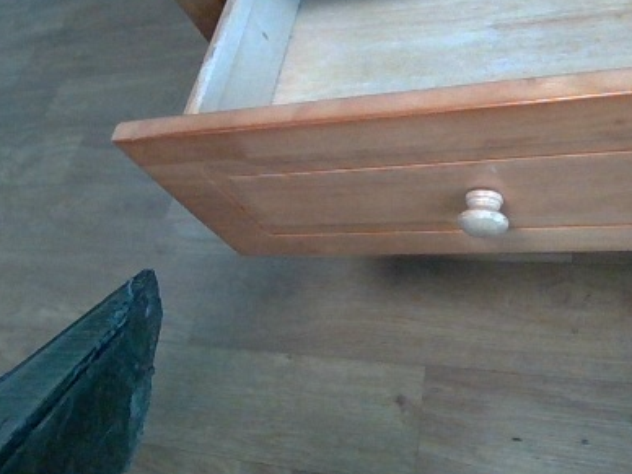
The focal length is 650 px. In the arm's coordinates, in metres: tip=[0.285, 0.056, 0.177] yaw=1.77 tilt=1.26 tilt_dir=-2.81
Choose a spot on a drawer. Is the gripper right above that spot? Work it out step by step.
Drawer: pixel (492, 183)
Going straight down, the gripper lands: below the picture
Offset right in the picture ≈ -0.008 m
Offset up in the picture ≈ 0.144 m
Picture right, in the arm's axes = (cos(yaw), sin(yaw)) = (cos(1.77), sin(1.77)) = (-0.198, 0.980)
Picture up, in the arm's axes = (-sin(yaw), cos(yaw)) = (-0.980, -0.198)
Move = offset right × picture right + offset up × picture up = -0.008 × (-0.198, 0.980) + 0.144 × (-0.980, -0.198) = (-0.140, -0.036) m
Target = tip + move = (0.285, 0.056) + (-0.140, -0.036) = (0.145, 0.020) m
Length of the move = √((-0.140)² + (-0.036)²) = 0.145 m
Lined up (within 0.02 m)? 0.145 ≥ 0.02, so no
